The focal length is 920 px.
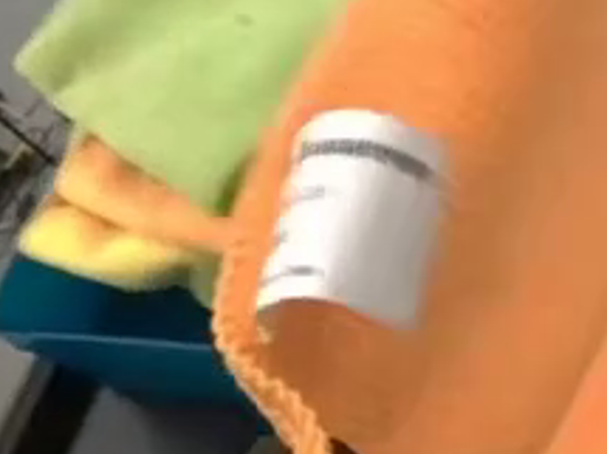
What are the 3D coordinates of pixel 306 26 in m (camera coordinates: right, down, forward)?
(0.000, -0.075, 0.355)

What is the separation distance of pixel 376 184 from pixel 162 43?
32.0 cm

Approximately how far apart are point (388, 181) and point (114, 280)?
11.74 inches

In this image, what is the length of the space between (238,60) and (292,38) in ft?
0.08

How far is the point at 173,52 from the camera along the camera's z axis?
0.39 m

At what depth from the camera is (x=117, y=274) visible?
0.37 m

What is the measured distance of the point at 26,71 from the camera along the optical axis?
0.41 m

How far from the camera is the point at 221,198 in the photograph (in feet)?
1.09

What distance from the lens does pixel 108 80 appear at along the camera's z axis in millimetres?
394

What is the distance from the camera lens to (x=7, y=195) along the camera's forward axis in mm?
2096

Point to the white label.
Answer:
(351, 215)

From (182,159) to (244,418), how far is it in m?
0.11

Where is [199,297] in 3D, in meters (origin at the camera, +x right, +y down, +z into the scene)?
(-0.046, 0.031, 0.391)

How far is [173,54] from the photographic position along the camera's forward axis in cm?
38.6

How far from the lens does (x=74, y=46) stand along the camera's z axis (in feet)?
1.33
